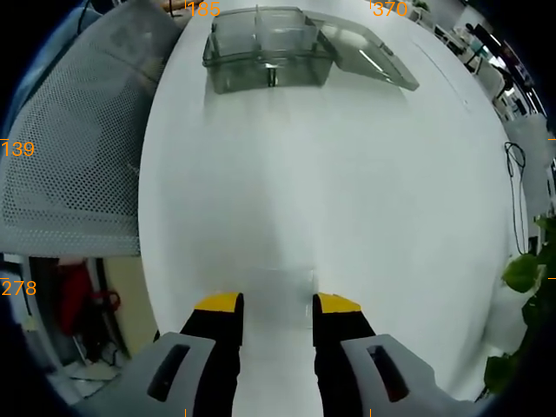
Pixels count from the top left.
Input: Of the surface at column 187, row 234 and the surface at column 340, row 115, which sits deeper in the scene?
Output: surface at column 340, row 115
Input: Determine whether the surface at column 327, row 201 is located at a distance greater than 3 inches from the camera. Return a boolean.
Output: True
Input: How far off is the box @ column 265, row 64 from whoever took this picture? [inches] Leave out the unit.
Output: 5
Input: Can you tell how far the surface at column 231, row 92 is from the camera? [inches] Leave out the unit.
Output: 6
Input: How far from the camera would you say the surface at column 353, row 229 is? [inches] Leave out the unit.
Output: 5
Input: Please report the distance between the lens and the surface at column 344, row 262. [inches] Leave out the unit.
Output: 5
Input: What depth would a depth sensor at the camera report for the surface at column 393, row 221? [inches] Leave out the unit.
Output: 5
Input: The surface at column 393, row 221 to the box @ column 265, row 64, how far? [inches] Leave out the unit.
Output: 7
